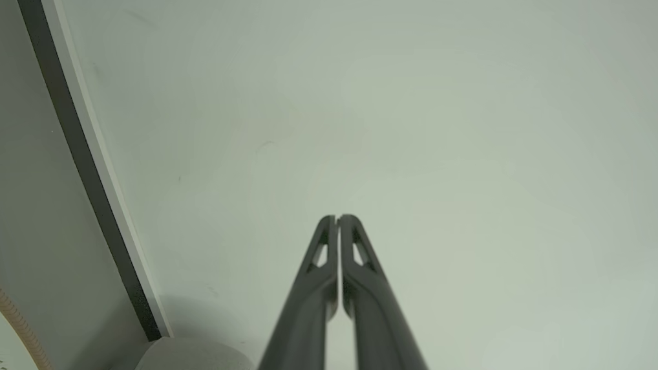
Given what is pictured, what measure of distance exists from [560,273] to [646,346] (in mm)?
431

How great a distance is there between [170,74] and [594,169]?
79.5 cm

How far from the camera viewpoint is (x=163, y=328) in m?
0.79

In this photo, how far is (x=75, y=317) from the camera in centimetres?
58.4

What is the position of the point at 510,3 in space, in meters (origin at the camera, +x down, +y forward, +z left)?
(-0.276, 0.477, -0.275)

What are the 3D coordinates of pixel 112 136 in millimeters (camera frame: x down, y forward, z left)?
(-89, 580, 401)

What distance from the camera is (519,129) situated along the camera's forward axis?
560 millimetres

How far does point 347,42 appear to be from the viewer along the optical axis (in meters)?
0.51

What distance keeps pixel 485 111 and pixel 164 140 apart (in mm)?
578

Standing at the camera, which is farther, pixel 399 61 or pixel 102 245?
pixel 102 245

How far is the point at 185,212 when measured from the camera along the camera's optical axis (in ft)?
2.12

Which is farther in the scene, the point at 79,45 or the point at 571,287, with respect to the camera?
the point at 571,287

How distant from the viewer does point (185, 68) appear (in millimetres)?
528

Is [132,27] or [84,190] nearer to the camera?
[132,27]

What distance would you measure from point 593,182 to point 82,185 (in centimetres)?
100.5

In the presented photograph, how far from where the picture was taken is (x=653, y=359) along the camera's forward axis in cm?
81.0

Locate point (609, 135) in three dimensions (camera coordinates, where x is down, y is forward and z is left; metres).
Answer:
(-0.091, 0.560, -0.513)

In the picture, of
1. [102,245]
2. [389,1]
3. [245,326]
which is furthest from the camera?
[245,326]

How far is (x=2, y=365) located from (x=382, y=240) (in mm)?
609

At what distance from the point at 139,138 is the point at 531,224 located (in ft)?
2.60

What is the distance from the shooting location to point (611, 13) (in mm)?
478

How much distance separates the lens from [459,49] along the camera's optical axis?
50.7 cm

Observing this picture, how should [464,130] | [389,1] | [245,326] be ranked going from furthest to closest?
[245,326]
[464,130]
[389,1]
